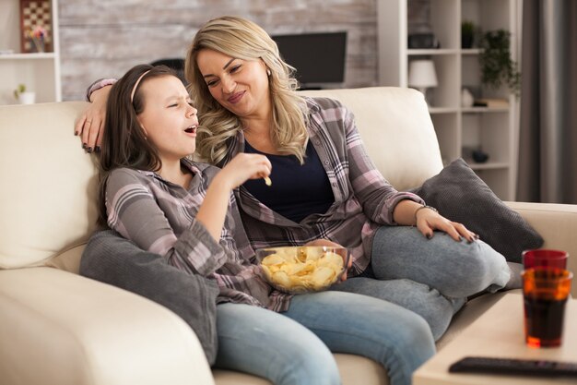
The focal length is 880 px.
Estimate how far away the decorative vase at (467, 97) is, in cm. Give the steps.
Endpoints: (467, 88), (467, 107)
Real size ≈ 11.6 cm
Size in pixels = 107 - 88 = 19 px
Distance = focal length · real size / size in pixels = 880 · 11.6 / 19 = 537.3 cm
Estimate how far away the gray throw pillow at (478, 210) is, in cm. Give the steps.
Endpoints: (433, 176), (521, 262)
Real size ≈ 32.2 cm
Size in pixels = √((521 - 433)² + (262 - 176)²) = 123 px
Distance = focal length · real size / size in pixels = 880 · 32.2 / 123 = 230.4 cm
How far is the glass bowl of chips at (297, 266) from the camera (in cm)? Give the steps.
Endpoints: (257, 260), (348, 260)
Real size ≈ 19.0 cm
Size in pixels = 348 - 257 = 91 px
Distance = focal length · real size / size in pixels = 880 · 19.0 / 91 = 183.7 cm
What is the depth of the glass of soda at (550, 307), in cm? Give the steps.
Endpoints: (547, 267), (547, 348)
Real size ≈ 12.6 cm
Size in pixels = 348 - 267 = 81 px
Distance = focal length · real size / size in pixels = 880 · 12.6 / 81 = 136.9 cm
